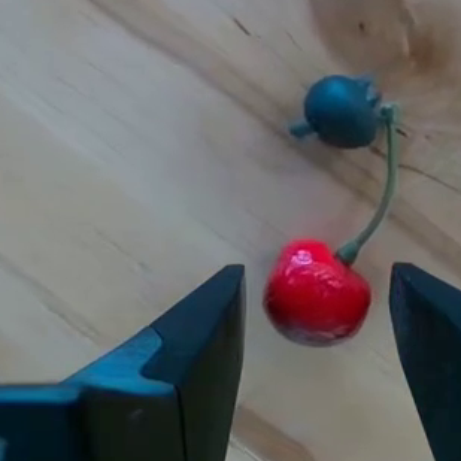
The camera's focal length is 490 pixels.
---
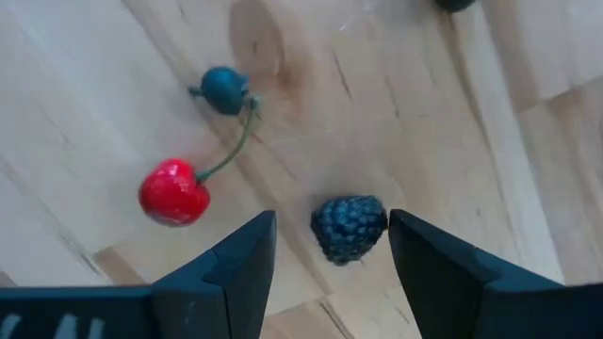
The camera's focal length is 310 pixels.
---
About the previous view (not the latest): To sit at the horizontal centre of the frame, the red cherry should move left.
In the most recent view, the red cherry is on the left.
